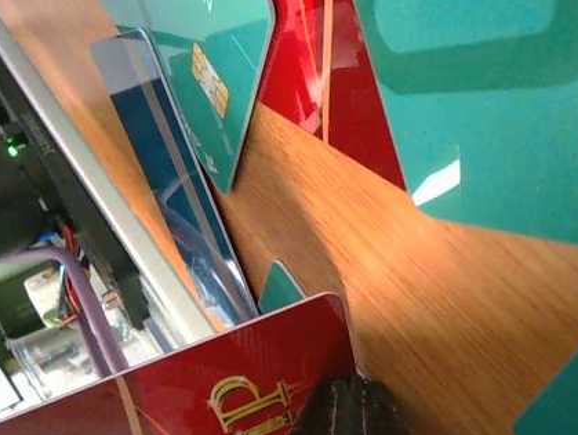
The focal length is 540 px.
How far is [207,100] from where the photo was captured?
95mm

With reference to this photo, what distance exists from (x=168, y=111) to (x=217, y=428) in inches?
2.53

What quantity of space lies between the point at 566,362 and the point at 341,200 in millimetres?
35

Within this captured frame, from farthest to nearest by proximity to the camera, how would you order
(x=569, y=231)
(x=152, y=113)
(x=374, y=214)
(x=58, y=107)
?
(x=58, y=107) → (x=152, y=113) → (x=374, y=214) → (x=569, y=231)

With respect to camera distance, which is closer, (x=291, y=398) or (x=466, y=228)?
(x=466, y=228)

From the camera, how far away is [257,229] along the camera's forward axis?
0.351 ft

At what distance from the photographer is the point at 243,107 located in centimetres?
8.4

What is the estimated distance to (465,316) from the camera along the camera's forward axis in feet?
0.202

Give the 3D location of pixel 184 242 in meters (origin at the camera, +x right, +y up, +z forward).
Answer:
(-0.030, -0.007, 0.161)

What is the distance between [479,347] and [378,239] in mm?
18

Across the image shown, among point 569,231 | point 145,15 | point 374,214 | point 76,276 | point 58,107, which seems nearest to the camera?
point 569,231

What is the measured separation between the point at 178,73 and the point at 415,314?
0.062m

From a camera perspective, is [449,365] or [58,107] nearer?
[449,365]

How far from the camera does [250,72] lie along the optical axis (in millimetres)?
77

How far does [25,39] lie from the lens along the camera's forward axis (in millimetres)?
234

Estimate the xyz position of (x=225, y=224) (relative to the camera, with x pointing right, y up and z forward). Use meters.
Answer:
(-0.014, -0.002, 0.123)

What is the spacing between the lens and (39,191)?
293mm

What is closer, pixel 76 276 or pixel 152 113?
pixel 152 113

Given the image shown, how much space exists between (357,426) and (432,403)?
0.012m

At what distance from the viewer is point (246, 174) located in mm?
99

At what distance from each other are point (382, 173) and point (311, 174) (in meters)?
0.018

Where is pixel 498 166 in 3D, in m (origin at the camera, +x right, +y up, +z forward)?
(0.018, 0.004, 0.046)

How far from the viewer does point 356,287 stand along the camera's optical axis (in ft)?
0.269
